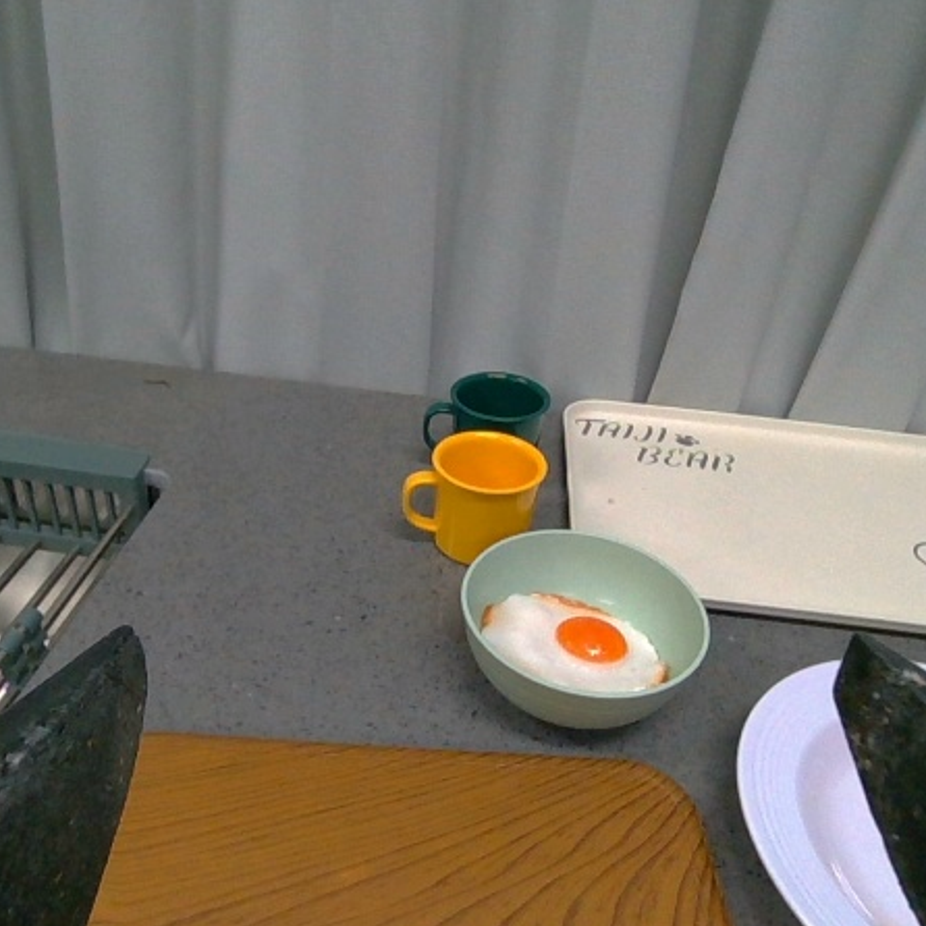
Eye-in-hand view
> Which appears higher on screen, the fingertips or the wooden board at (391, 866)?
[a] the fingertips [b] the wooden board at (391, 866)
a
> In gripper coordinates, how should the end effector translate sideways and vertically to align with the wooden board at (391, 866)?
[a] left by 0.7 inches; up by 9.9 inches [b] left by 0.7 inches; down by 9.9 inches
b
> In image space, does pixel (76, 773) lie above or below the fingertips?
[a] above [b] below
b
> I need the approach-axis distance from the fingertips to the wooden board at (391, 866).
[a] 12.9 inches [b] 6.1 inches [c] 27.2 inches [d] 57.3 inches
b
